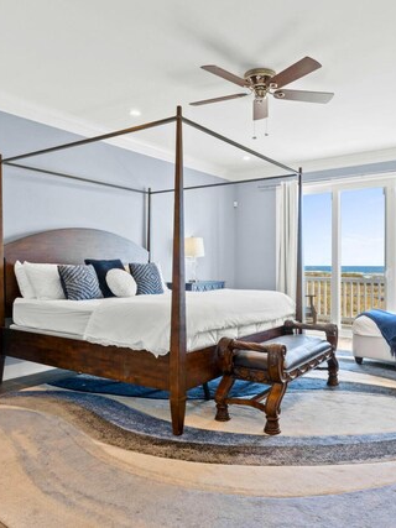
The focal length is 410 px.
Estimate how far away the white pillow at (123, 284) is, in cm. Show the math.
Opposite edges: (106, 283), (136, 283)
Physical span ≈ 30.5 cm
Span in the image = 136 - 106 = 30 px
Distance from the camera = focal length · physical span / span in the image = 410 · 30.5 / 30 = 416.8 cm
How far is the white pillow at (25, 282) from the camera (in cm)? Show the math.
Opposite edges: (19, 260), (27, 299)
Physical span ≈ 37.6 cm
Span in the image = √((27 - 19)² + (299 - 260)²) = 40 px
Distance from the camera = focal length · physical span / span in the image = 410 · 37.6 / 40 = 385.4 cm
